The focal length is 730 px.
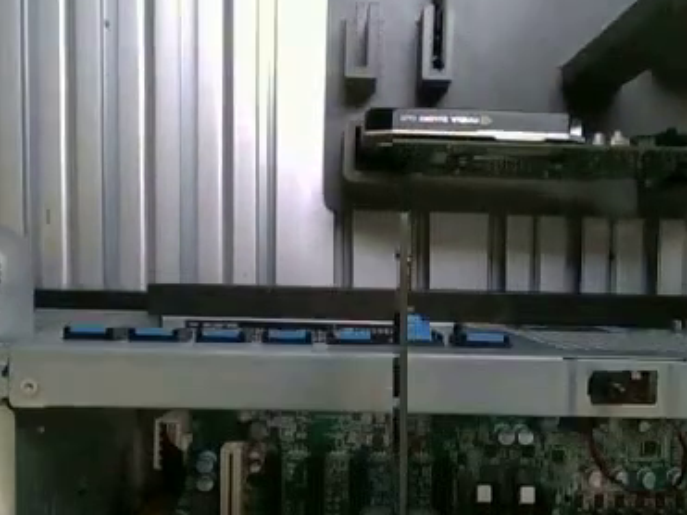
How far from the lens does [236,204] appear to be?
1.216 ft

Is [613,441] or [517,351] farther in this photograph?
[613,441]

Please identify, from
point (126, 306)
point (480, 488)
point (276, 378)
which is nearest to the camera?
point (276, 378)

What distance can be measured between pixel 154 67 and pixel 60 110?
0.052m

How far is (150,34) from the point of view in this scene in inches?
14.76

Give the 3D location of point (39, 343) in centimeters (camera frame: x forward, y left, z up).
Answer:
(20.3, 8.6, -2.4)

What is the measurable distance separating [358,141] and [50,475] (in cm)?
18.9

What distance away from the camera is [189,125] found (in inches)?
14.66

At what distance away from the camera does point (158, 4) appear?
1.233 feet

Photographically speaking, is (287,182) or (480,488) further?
(287,182)

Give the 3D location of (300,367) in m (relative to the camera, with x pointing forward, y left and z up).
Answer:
(0.199, 0.012, -0.031)

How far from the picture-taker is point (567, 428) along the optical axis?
1.152 feet

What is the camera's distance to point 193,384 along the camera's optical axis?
7.83 inches

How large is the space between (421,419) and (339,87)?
16.8 centimetres

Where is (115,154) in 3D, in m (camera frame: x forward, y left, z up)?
(0.371, 0.115, 0.051)

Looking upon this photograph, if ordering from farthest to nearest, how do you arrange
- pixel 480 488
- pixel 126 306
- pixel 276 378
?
pixel 126 306 > pixel 480 488 > pixel 276 378

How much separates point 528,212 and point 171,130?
18.5cm

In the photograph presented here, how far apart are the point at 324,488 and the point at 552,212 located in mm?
179

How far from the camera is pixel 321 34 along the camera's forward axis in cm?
37.4

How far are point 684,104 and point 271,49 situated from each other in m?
0.209

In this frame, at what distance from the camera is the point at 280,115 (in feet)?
1.224

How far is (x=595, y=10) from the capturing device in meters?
0.372
